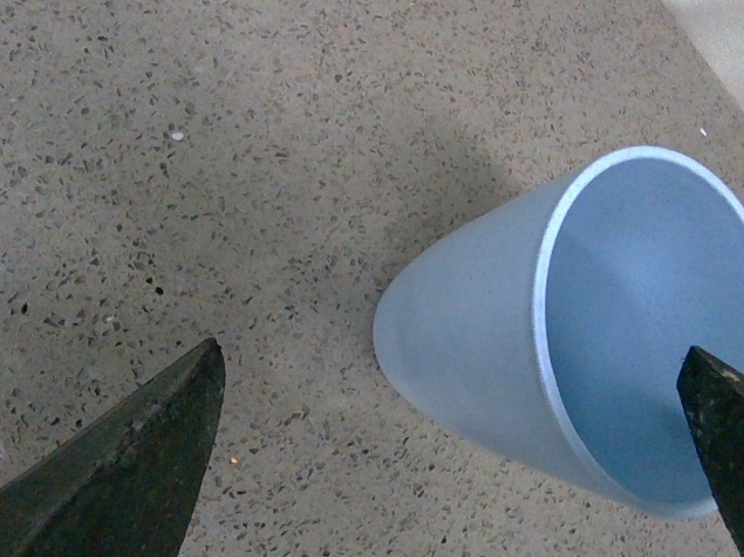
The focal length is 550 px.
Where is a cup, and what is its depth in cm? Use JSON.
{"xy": [538, 331], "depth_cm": 9.5}
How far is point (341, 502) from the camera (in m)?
0.179
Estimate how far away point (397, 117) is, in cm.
21.4
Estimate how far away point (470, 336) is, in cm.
11.8
